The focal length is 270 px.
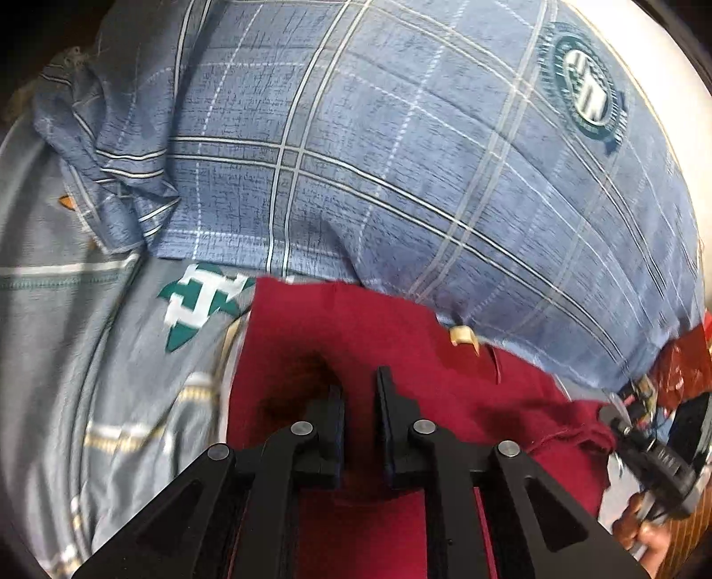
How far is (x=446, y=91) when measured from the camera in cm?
15.7

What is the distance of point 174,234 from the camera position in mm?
212

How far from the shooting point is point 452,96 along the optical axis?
6.28 inches

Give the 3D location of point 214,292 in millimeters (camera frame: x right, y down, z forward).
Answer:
(-114, -8, 200)

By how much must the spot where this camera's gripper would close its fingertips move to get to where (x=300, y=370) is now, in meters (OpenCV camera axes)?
(-0.034, 0.005, 0.029)

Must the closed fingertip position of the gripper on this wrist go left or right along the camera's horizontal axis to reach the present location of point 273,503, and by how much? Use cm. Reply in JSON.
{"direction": "left", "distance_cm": 1.9}

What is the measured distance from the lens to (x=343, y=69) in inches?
5.81

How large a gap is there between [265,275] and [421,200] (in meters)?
0.14

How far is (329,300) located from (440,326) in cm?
12.9

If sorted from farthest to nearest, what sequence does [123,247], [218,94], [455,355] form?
[455,355] → [123,247] → [218,94]

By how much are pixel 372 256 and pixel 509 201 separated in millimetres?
131

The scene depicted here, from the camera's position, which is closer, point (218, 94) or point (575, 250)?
point (218, 94)

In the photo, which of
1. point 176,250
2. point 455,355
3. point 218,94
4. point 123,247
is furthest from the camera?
point 455,355

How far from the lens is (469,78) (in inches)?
5.87

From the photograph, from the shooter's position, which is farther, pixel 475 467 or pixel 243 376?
pixel 243 376

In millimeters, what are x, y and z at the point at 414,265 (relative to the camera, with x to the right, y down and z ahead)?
(49, -33, 239)

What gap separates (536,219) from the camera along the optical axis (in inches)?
8.39

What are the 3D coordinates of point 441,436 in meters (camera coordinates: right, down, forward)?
(0.023, 0.038, 0.071)

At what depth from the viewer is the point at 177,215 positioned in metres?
0.21

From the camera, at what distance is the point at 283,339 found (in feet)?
0.56

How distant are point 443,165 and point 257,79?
6.24 inches

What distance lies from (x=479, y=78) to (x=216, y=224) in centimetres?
25.3

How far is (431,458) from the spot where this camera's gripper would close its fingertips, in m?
0.07

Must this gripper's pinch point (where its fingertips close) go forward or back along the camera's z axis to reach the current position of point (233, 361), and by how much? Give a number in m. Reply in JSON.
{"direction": "forward", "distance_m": 0.038}

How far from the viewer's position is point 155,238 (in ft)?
0.66

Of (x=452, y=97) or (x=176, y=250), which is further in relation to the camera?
(x=176, y=250)

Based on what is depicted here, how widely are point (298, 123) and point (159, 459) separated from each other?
0.23 meters
